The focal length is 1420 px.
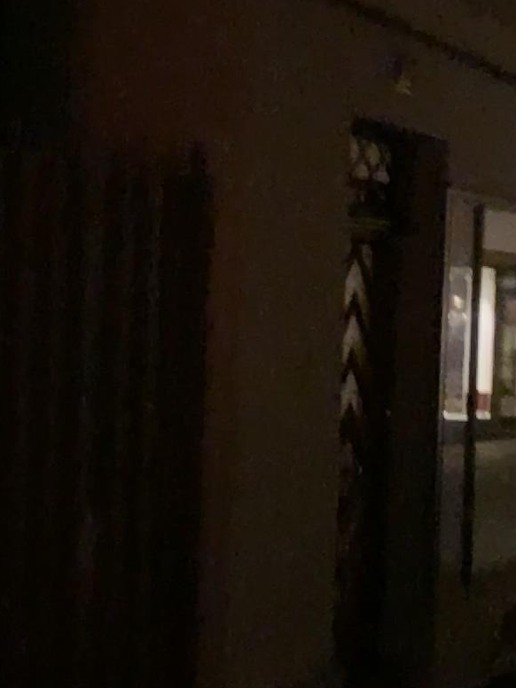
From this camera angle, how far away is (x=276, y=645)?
495 cm

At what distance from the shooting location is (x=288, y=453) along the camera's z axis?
494cm

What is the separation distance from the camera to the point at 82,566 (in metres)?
4.16

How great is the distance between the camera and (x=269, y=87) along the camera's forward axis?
4699 millimetres

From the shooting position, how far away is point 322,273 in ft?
16.3
